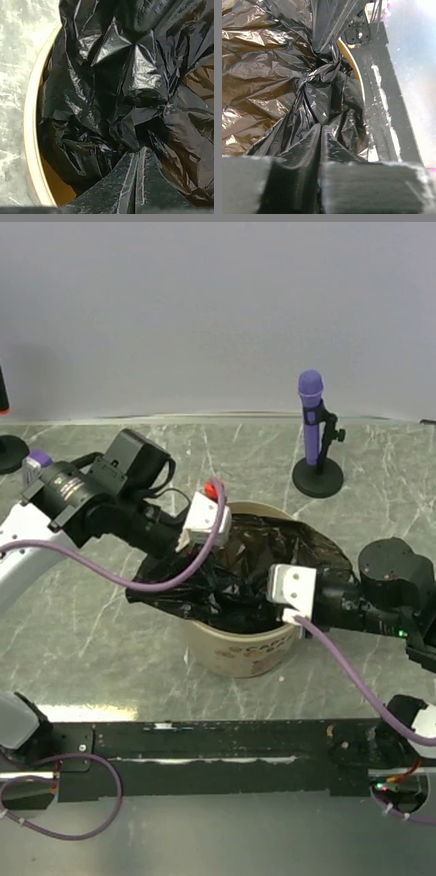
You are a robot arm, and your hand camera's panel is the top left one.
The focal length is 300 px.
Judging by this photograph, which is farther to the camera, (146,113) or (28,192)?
(28,192)

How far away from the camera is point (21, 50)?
44.3 cm

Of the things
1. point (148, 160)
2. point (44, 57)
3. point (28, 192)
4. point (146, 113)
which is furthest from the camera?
point (28, 192)

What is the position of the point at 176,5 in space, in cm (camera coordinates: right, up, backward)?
(3.5, 5.1, -14.9)

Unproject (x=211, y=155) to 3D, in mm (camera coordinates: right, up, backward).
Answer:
(81, -38, -226)

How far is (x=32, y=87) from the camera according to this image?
19.1 cm

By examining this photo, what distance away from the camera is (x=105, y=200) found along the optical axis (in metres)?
0.082

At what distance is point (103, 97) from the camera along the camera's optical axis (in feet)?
0.586

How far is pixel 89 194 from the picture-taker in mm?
89

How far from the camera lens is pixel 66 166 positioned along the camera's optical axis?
0.619ft

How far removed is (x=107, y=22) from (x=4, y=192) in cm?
29.2

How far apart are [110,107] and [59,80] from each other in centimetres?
3.2

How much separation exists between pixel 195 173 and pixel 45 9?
353 mm

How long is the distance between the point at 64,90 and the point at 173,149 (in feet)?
0.303

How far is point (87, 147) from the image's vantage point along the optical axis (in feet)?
0.584

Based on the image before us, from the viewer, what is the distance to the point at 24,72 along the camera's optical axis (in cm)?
43.6

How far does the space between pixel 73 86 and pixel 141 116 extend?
43 mm

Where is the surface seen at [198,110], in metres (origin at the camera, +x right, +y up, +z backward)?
(0.074, -0.002, -0.238)

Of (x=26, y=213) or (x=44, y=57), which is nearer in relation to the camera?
(x=26, y=213)

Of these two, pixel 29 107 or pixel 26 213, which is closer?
pixel 26 213

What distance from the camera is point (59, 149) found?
0.187 metres

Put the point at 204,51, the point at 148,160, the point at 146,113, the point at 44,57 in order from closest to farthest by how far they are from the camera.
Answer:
the point at 148,160 → the point at 146,113 → the point at 44,57 → the point at 204,51

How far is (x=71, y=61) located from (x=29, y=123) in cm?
4.4
